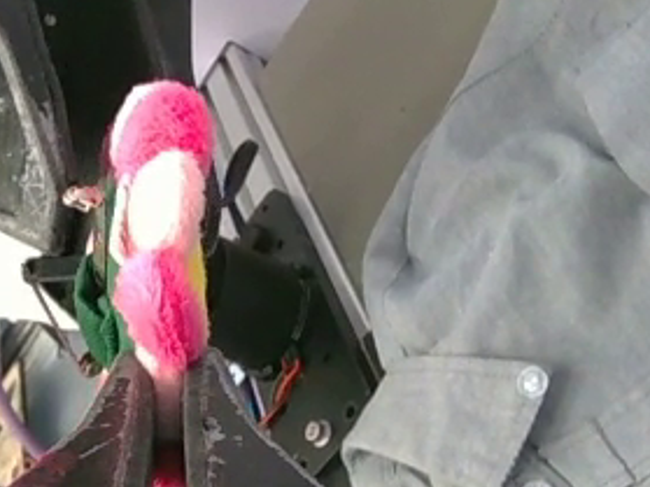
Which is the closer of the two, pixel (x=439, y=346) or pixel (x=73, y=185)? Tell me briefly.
Pixel (x=73, y=185) is closer.
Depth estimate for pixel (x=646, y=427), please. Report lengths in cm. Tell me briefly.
Estimated at 32.5 cm.
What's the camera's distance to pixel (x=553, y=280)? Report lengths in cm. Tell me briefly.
Approximately 36.5 cm.
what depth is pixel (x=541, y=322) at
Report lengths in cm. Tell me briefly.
It's roughly 36.5 cm from the lens.
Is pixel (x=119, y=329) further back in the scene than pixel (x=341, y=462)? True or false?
false
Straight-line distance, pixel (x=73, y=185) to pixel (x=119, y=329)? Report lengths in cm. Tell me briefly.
About 3.8 cm apart.
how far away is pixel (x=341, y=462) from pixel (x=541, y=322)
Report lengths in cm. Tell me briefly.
roughly 13.2 cm
